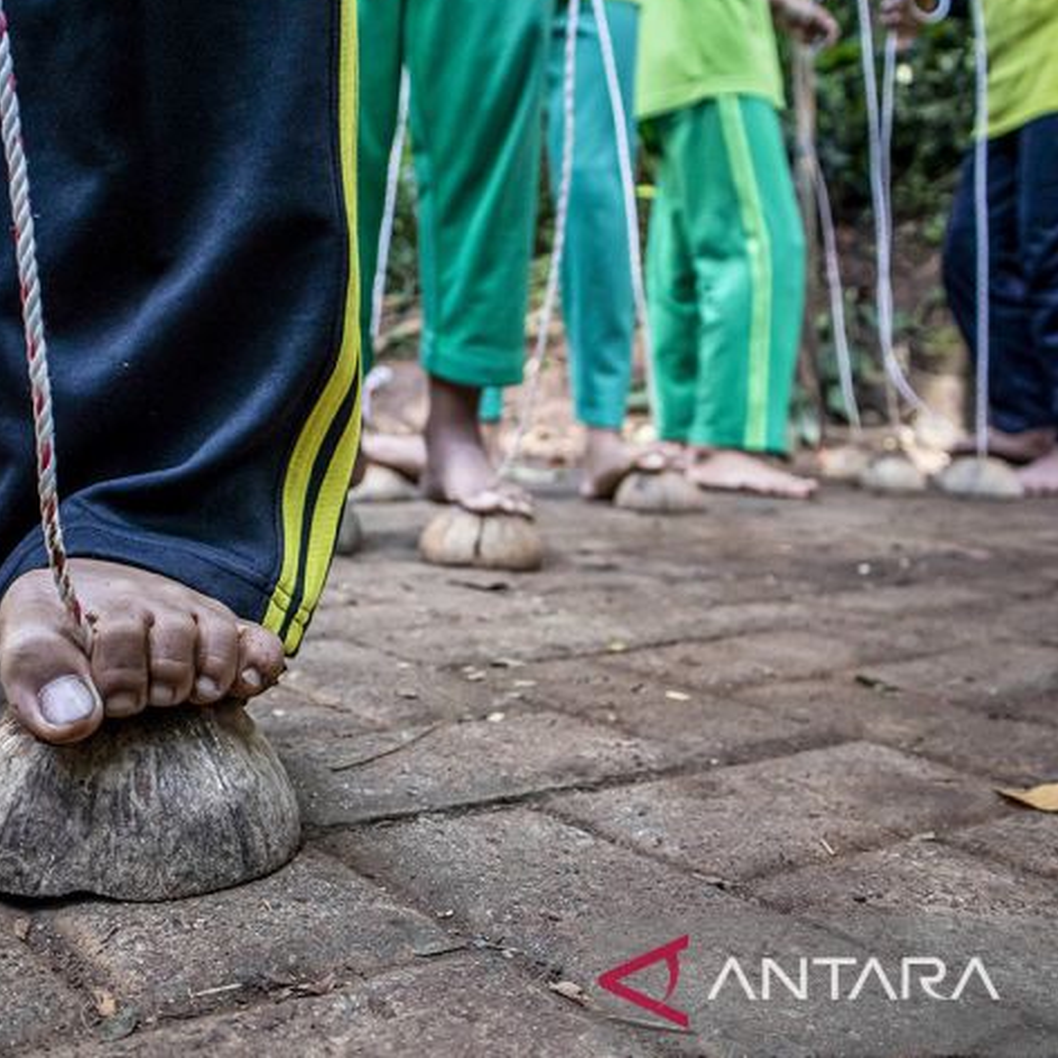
How long do you think the paving stone seen at 785,810 is? [centimetres] Roughly is fine.
18 cm
How far is the paving stone seen at 785,810 from where the picture was taken? [centimetres] Roughly is fine.
84 cm
In this picture, how far from the camera is the coconut shell seen at 128,810? [centimetres] Roughly is fine.
77 cm
how far away is the coconut shell seen at 128,810 from the paving stone seen at 785,810
[centimetres] Roughly is fine.
27 cm
